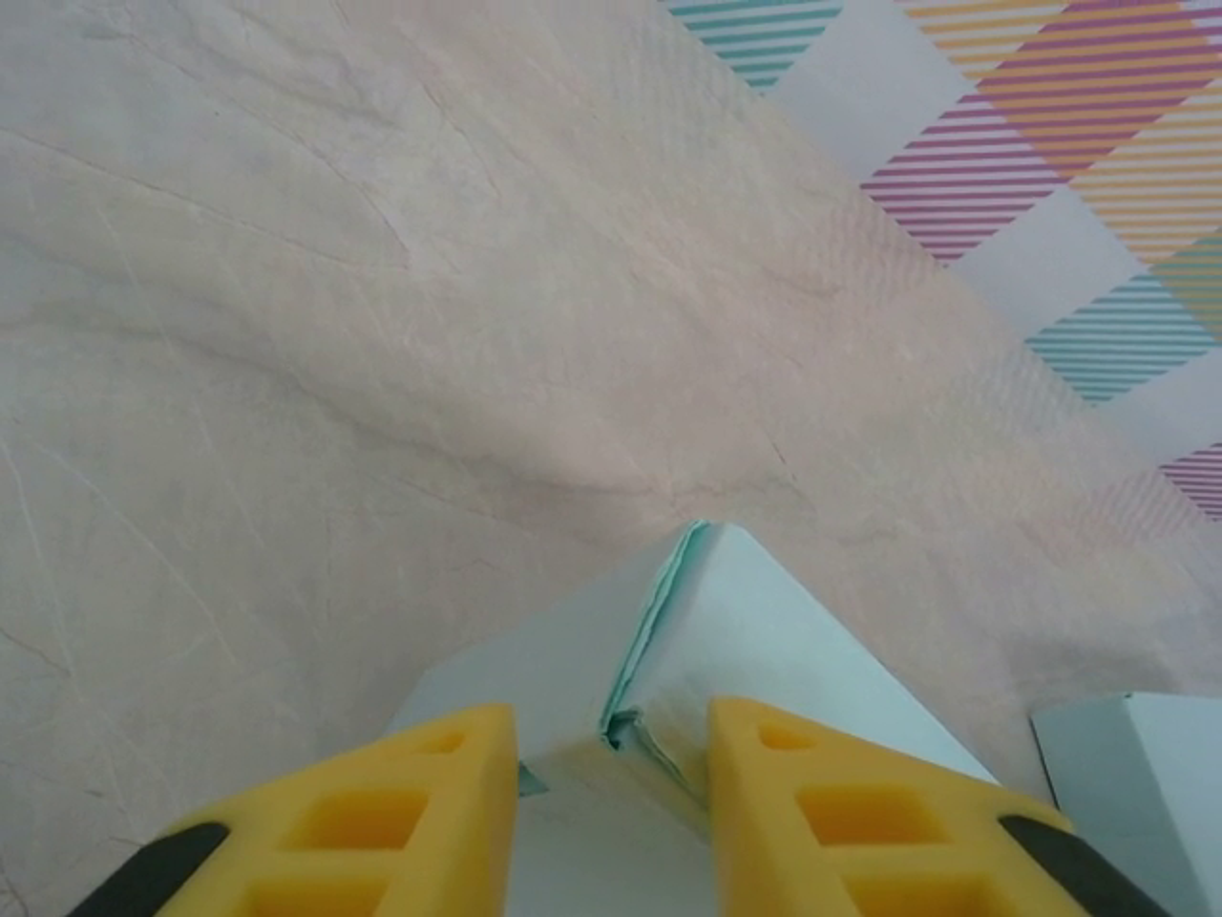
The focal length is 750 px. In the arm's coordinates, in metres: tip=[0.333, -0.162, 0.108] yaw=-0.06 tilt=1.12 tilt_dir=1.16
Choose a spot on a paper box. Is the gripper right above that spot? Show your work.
Paper box: pixel (608, 677)
Spot straight below the gripper: (606, 744)
Gap right in the image ≈ 0.000 m
Gap up in the image ≈ 0.008 m
Image right, in the arm's axes = (cos(yaw), sin(yaw)) = (cos(-0.06), sin(-0.06)) = (0.998, -0.060)
Image up, in the arm's axes = (-sin(yaw), cos(yaw)) = (0.060, 0.998)
Move = gap right · image right + gap up · image up = 0.000 · (0.998, -0.060) + 0.008 · (0.060, 0.998) = (0.000, 0.008) m
New position = tip + move = (0.333, -0.162) + (0.000, 0.008) = (0.333, -0.154) m
Length of the move = √(0.000² + 0.008²) = 0.008 m
Lined up (within 0.02 m)? 0.008 < 0.02, so yes
